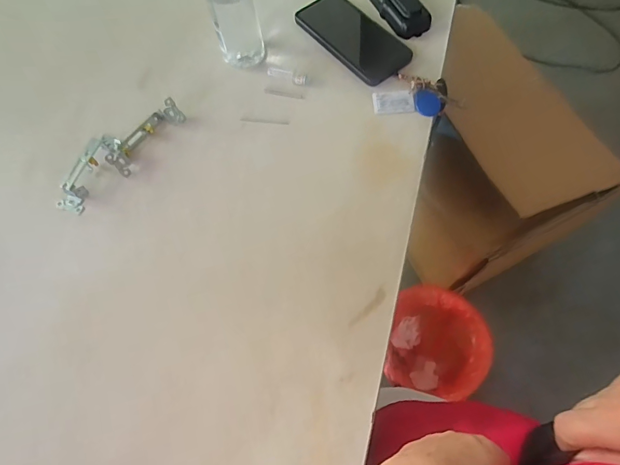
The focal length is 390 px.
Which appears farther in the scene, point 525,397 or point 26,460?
point 525,397

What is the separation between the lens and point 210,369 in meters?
0.37

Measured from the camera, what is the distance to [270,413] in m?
0.35

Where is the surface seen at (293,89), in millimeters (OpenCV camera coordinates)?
(-20, -182, 489)

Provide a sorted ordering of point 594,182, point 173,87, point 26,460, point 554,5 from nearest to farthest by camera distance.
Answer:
point 26,460 → point 173,87 → point 594,182 → point 554,5

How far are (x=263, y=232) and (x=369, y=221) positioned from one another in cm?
11.5

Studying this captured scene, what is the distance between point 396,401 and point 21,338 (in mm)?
393

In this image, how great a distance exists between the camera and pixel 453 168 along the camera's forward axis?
822 millimetres

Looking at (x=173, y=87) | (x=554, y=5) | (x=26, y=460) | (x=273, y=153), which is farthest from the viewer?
(x=554, y=5)

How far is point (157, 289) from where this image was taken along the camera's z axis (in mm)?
394

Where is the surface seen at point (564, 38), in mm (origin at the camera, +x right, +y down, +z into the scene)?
(1049, -800, 1565)

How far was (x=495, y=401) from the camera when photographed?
1033mm

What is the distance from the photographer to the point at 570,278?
1.18 meters

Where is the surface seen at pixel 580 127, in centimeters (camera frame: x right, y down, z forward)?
(61.9, -24.0, 86.7)

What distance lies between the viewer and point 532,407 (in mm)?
943

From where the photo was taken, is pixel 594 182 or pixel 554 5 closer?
pixel 594 182

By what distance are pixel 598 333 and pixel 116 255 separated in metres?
1.27

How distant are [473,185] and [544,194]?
0.24 metres

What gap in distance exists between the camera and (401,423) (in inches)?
16.09

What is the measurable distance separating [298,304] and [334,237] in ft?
0.26

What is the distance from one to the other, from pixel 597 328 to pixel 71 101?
1.38 meters

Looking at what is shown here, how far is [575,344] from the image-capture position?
104.8cm

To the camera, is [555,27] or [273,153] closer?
[273,153]
